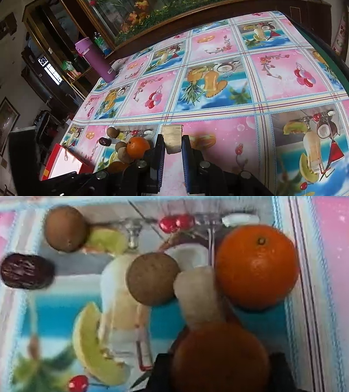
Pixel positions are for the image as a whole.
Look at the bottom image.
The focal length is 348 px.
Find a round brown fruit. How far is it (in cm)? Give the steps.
Location: (151, 279)
Edges: (146, 306), (157, 252)
Apparent size = sqrt((157 - 146)^2 + (306 - 252)^2) = 55 px
Physical size ≈ 2.2 cm
Depth = focal length * physical size / apparent size = 348 * 2.2 / 55 = 13.9 cm
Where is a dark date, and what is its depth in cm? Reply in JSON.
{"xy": [27, 272], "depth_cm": 14.3}
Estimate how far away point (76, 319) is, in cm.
14.6
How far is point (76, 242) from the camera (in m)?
0.16
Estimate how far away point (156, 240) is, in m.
0.17
